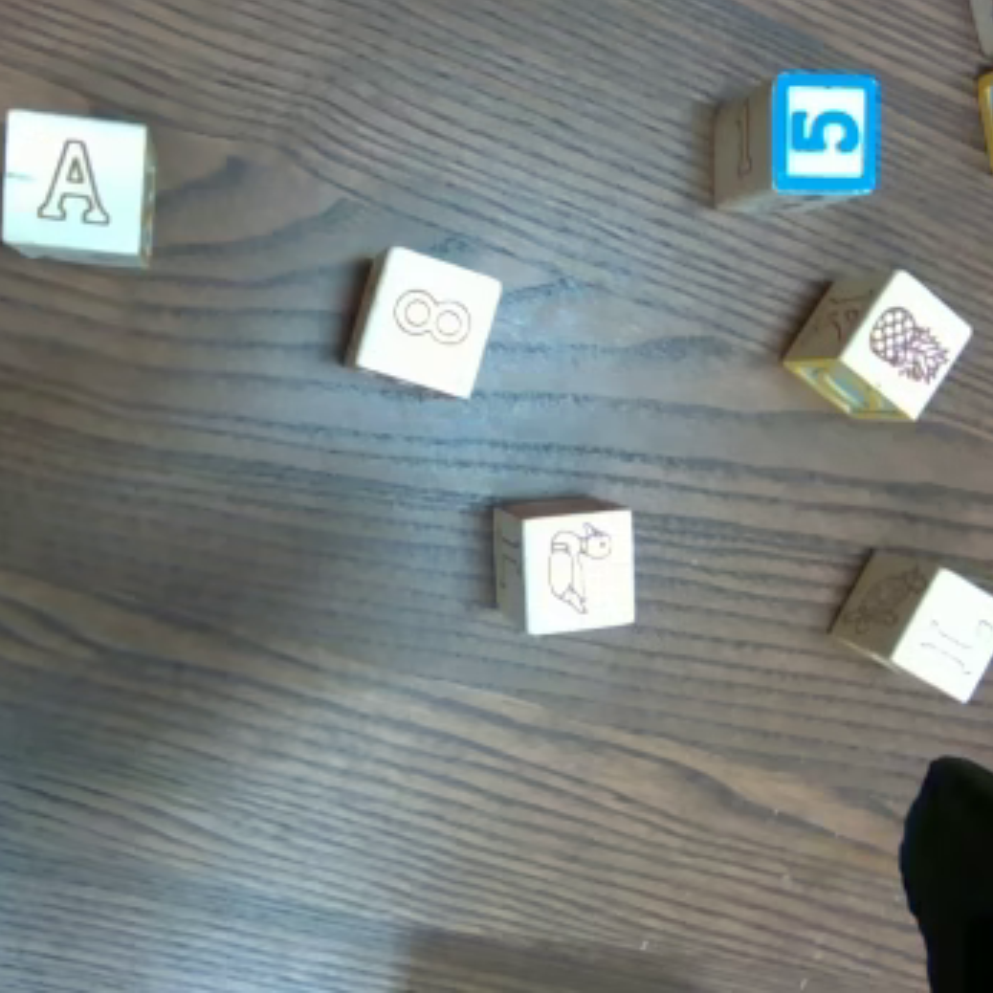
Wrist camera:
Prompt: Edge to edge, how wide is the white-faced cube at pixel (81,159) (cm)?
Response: 3.2

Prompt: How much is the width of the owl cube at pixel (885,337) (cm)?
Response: 3.9

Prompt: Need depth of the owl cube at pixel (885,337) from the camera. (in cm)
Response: 25.0

